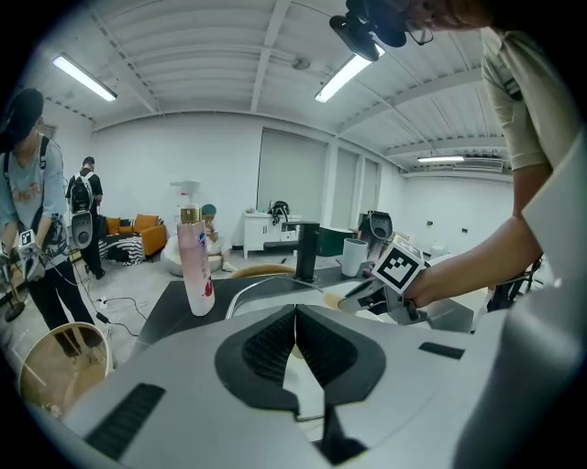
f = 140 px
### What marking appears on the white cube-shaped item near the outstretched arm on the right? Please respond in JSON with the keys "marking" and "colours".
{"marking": "square fiducial-style pattern", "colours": ["black", "white"]}

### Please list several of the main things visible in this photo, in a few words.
People, pump bottle, gripper, table, orange seating, ceiling lights

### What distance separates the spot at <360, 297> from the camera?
Approx. 0.24 metres

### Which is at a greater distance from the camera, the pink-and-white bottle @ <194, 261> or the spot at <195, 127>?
The spot at <195, 127>

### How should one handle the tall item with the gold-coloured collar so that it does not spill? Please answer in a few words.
Grip its body and keep it upright.

